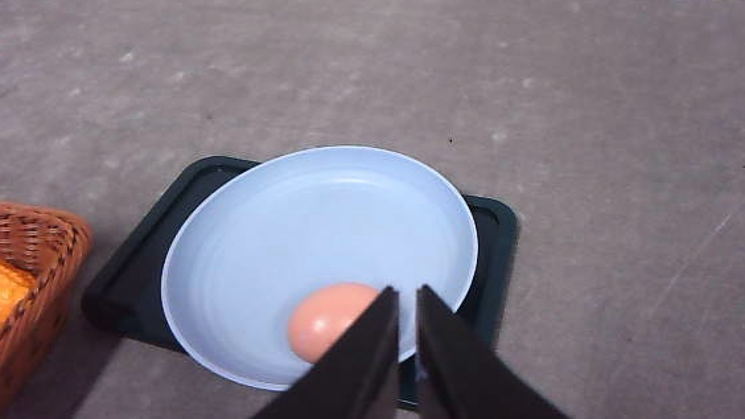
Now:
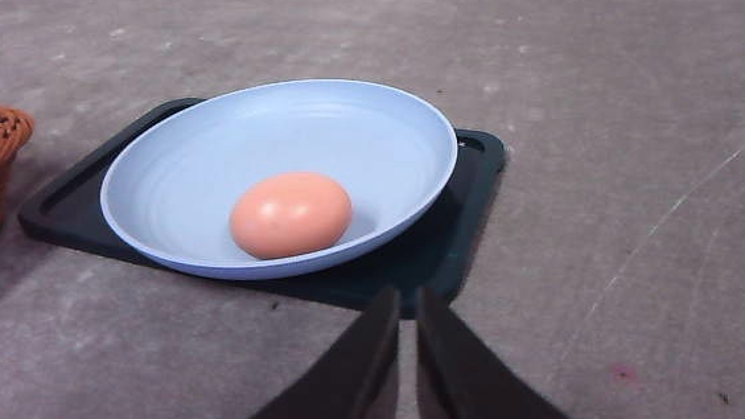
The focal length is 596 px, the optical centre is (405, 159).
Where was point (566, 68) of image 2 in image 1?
[569, 109]
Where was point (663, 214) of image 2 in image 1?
[660, 296]
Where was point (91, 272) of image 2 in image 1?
[160, 368]
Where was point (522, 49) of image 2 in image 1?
[526, 83]
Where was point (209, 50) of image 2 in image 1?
[222, 84]
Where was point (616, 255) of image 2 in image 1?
[619, 344]
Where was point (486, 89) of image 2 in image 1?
[495, 137]
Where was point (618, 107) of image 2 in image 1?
[619, 163]
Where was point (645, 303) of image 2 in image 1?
[644, 396]
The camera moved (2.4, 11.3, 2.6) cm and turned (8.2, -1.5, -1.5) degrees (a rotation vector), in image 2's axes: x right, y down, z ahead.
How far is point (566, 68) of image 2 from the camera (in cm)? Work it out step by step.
In image 1: (569, 109)
Lens distortion: small
Without the rotation = (569, 109) rotated by (-8.2, 1.5, 1.5) degrees = (586, 199)
Parallax in y = 199 - 68 = 131 px
Pixels from centre = 199 - 159 = 40 px
Depth = (focal length × move down - pixels from centre × move ahead) / parallax = (596 × 11.3 - 40 × 2.6) / 131 = (6734.8 - 104) / 131 = 6630.8 / 131 = 50.6 cm
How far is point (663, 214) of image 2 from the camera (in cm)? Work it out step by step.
In image 1: (660, 296)
Lens distortion: small
Without the rotation = (660, 296) rotated by (-8.2, 1.5, 1.5) degrees = (686, 399)
Parallax in y = 399 - 214 = 185 px
Pixels from centre = 399 - 159 = 240 px
Depth = (focal length × move down - pixels from centre × move ahead) / parallax = (596 × 11.3 - 240 × 2.6) / 185 = (6734.8 - 624) / 185 = 6110.8 / 185 = 33.0 cm
